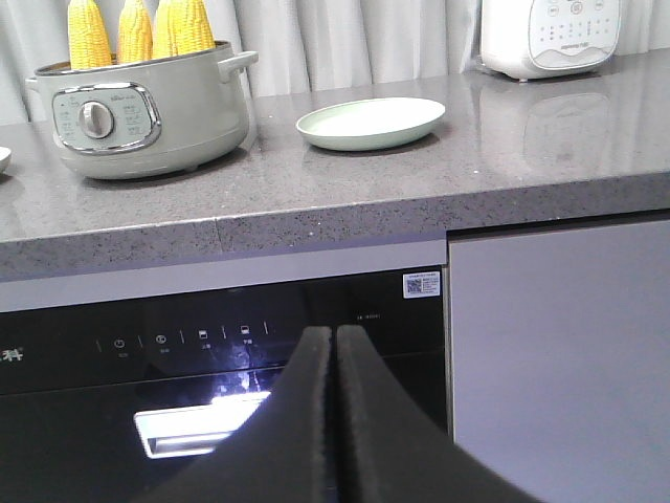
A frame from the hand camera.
How far away does the point at (491, 277) sit from the point where this was shot?
(A) 125.0 cm
(B) 35.9 cm
(C) 82.4 cm
(D) 54.4 cm
Answer: D
What distance is the point at (593, 377) from the camera at?
(A) 60.4 cm
(B) 37.7 cm
Answer: A
Distance between the point at (152, 79) and the point at (664, 43) please
(A) 67.1 cm
(B) 100.5 cm
Answer: B
Which object lies further away from the lens, the point at (574, 250) or the point at (544, 83)?
(A) the point at (544, 83)
(B) the point at (574, 250)
Answer: A
distance from camera to the point at (664, 43)?
(A) 104.3 cm
(B) 227.5 cm
(C) 47.8 cm
(D) 496.1 cm
Answer: A
Estimate how far from the lens the point at (373, 69) is.
(A) 205.0 cm
(B) 106.8 cm
Answer: B
